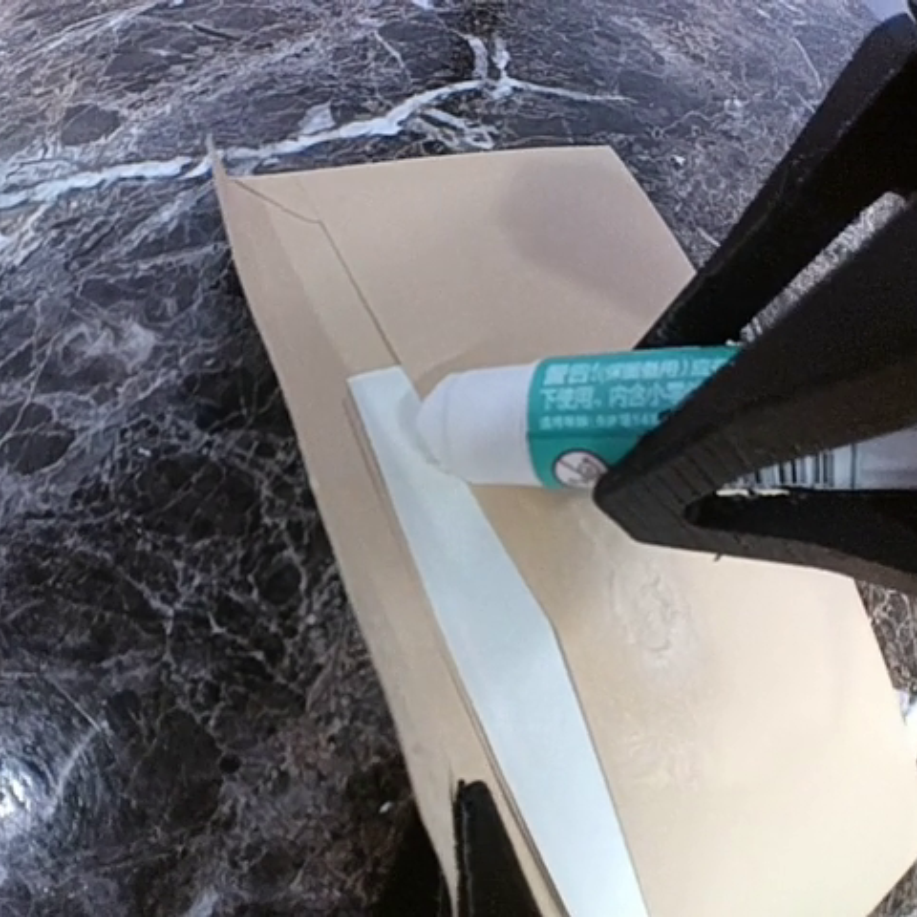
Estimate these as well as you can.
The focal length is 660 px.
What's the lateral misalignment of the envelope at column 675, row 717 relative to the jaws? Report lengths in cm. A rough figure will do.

4 centimetres right

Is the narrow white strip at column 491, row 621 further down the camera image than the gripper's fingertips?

no

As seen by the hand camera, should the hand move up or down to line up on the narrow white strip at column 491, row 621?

up

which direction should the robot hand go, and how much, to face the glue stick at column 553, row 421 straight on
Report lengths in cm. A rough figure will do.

1 centimetre right; 5 centimetres up

